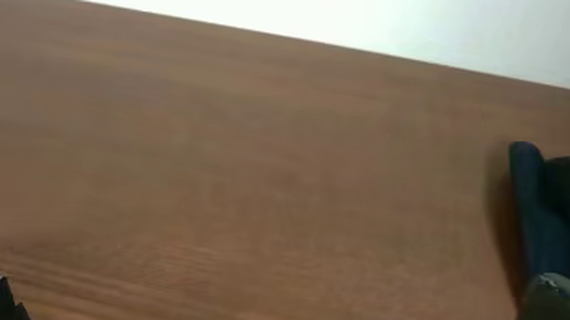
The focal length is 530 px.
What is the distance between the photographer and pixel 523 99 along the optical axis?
0.580m

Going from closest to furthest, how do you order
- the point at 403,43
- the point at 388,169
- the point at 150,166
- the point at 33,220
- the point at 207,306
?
the point at 207,306 < the point at 33,220 < the point at 150,166 < the point at 388,169 < the point at 403,43

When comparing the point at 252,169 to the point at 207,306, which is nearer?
the point at 207,306

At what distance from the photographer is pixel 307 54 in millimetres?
589

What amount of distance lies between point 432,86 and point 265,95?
190 mm

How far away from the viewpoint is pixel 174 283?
1.008 feet

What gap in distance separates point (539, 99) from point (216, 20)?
372 mm

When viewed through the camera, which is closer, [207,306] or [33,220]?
[207,306]

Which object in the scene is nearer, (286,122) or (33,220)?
(33,220)

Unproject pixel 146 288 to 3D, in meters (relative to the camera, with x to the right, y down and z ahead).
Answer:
(-0.080, 0.075, 0.302)

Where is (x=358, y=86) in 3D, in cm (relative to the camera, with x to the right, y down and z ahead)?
(7.4, -7.5, 54.6)

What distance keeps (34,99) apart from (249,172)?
19.7 cm

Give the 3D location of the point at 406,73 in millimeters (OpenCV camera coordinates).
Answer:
(134, -95, 588)

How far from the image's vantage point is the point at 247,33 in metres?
0.610

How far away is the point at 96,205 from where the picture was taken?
0.350 meters

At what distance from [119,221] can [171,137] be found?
0.104 m

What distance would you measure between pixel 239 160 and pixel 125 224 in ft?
0.362

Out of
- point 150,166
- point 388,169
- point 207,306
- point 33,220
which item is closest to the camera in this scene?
point 207,306

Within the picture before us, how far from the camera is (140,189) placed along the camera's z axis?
1.211 ft

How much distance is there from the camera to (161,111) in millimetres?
455

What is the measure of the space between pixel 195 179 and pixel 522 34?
0.414m

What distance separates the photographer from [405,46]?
0.612 meters

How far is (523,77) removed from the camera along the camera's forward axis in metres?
0.619
